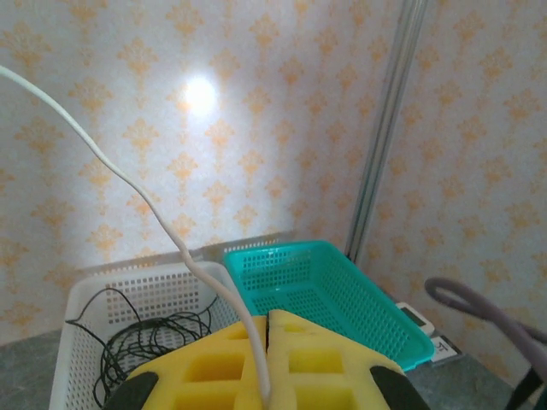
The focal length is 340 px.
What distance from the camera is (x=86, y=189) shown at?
0.554 metres

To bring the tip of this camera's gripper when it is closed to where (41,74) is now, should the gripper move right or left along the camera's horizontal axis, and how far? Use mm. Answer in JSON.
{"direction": "left", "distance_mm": 317}

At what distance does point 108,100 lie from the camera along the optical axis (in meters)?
0.516

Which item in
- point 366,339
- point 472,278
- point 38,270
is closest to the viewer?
point 38,270

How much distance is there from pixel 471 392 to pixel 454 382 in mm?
28

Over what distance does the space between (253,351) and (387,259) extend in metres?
0.881

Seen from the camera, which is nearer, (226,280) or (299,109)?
(226,280)

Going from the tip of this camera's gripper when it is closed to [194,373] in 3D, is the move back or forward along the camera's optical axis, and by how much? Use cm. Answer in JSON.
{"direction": "back", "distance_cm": 2.7}

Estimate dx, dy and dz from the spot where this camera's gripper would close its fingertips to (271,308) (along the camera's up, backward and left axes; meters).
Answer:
(-0.182, -0.614, -0.003)

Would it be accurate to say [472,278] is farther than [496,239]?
Yes

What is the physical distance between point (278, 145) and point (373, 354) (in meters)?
0.662

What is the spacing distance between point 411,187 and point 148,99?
60.4cm

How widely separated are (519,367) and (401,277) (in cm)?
28.8

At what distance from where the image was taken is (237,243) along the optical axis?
0.764m

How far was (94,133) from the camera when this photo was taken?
52.5cm

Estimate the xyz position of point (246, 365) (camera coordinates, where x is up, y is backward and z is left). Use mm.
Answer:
(-33, -69, 5)

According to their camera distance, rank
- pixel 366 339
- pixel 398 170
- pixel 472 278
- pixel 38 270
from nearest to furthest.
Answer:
pixel 38 270 < pixel 366 339 < pixel 472 278 < pixel 398 170

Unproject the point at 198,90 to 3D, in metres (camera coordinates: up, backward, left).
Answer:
(0.199, -0.580, 0.122)

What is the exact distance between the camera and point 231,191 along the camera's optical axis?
699 mm

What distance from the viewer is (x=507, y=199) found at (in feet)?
2.044

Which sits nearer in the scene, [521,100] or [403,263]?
[521,100]

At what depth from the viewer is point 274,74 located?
63.9 centimetres

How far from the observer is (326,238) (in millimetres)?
918

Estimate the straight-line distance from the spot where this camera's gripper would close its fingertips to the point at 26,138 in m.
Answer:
0.542

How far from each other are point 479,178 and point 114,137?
2.232 ft

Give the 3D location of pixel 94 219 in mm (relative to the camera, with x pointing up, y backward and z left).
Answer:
(-23, -580, 303)

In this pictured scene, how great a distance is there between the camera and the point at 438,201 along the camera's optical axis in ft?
2.429
